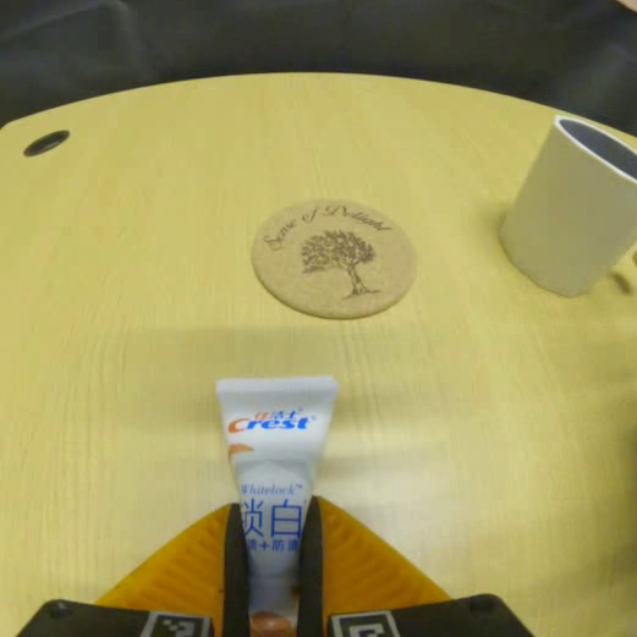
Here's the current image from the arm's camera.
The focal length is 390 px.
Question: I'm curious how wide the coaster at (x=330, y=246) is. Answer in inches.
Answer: About 3.7 in, judging by the image.

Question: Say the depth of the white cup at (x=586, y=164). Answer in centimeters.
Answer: The depth is 12.9 cm.

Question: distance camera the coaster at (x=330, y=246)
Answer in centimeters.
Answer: Around 21.6 cm.

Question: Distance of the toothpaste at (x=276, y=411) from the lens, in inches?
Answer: 5.4 in.

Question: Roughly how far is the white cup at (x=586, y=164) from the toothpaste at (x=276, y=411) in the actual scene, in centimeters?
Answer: 20.0 cm

